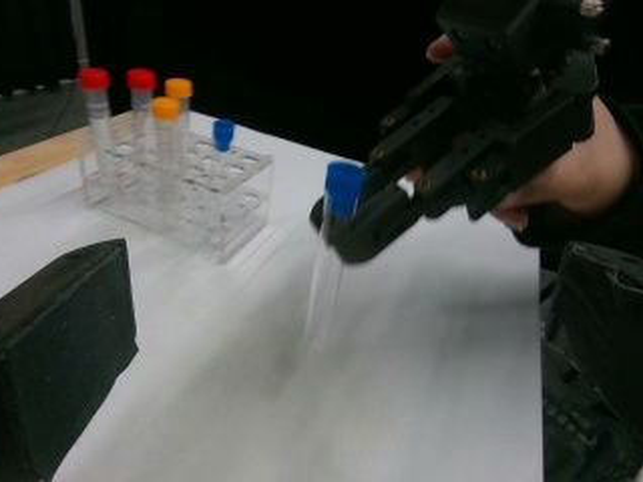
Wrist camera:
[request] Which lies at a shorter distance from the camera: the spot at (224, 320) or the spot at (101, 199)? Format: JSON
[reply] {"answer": "spot at (224, 320)"}
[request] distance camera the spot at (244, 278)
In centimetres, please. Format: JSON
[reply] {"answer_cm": 36.1}
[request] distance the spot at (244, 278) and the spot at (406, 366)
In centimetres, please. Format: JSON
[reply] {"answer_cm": 14.6}
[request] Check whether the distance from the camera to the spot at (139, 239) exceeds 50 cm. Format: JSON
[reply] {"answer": false}
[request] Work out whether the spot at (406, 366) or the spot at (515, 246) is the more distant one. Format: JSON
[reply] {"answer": "spot at (515, 246)"}
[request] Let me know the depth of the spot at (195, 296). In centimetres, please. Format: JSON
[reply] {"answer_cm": 33.4}
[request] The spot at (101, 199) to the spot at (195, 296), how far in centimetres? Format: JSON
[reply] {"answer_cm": 14.8}
